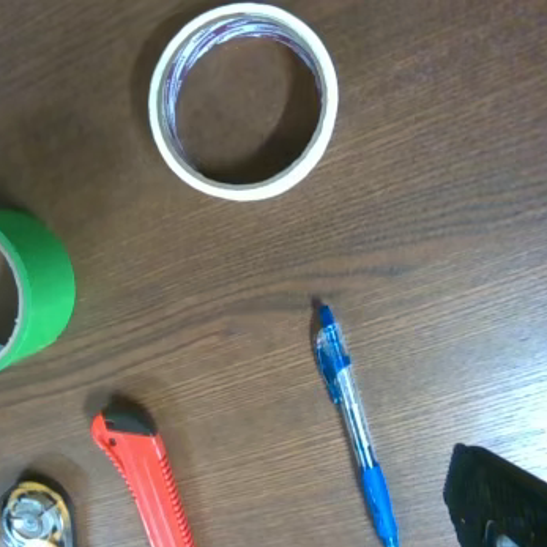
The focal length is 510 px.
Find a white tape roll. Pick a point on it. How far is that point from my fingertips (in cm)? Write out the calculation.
Where the fingertips would meet: pixel (207, 470), depth ≈ 9.5 cm
White tape roll: pixel (207, 33), depth ≈ 24.7 cm
Ahead = object depth − fingertip depth = 24.7 − 9.5 = 15.2 cm
Right of the fingertips ≈ 0.0 cm
Down from the fingertips ≈ -15.5 cm
Straight-line distance = √(ahead² + right² + down²) = √(15.2² + 0.0² + (-15.5)²) = 21.7 cm
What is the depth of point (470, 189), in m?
0.249
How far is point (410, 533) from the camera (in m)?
0.276
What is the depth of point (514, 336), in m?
0.254
